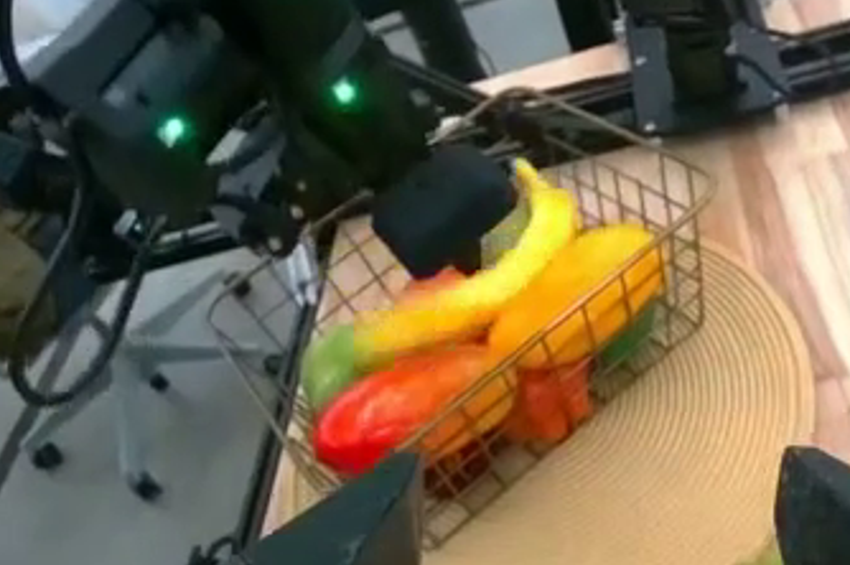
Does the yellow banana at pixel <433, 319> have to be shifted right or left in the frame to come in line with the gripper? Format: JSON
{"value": "right"}

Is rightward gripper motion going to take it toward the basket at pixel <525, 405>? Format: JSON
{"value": false}

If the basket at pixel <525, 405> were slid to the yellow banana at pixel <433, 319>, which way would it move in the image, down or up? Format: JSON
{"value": "up"}

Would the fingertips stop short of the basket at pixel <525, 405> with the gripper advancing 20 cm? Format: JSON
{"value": true}

